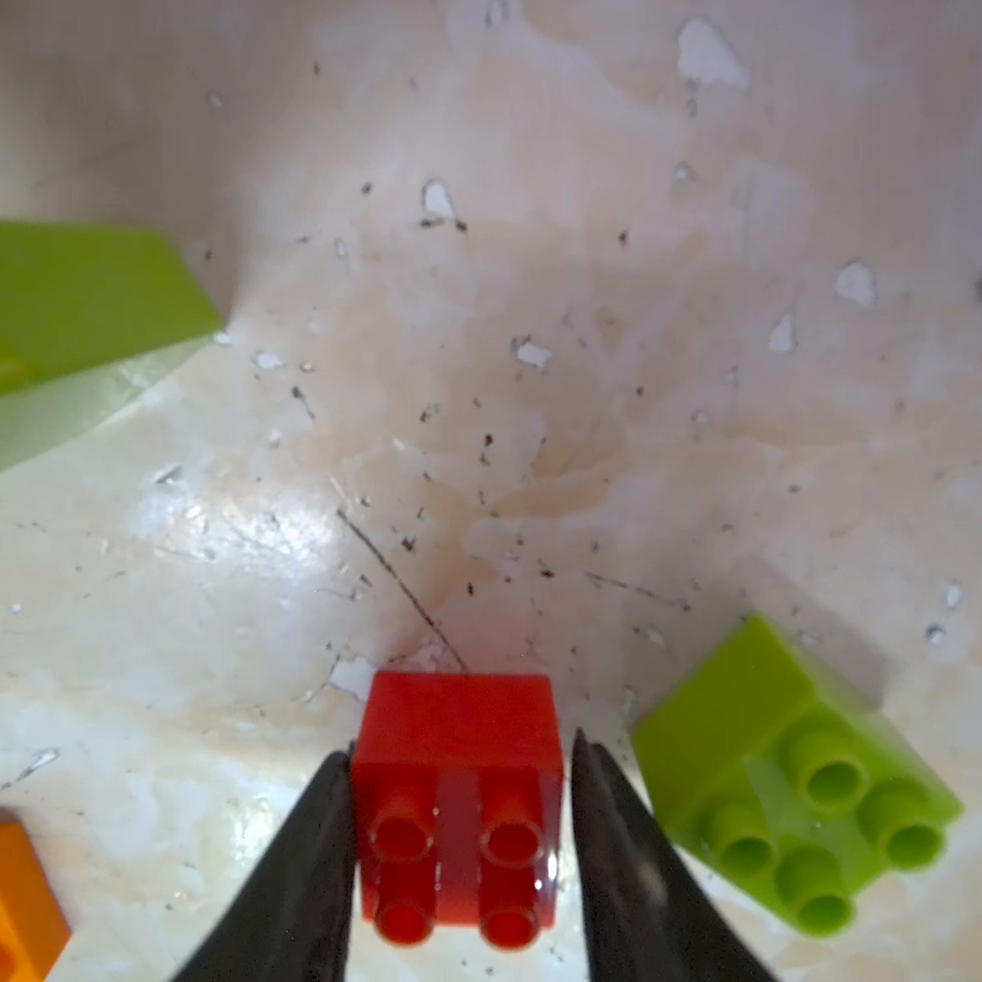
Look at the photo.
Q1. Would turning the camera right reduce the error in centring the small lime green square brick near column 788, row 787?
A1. Yes

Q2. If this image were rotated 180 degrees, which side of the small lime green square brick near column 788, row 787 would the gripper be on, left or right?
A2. Right

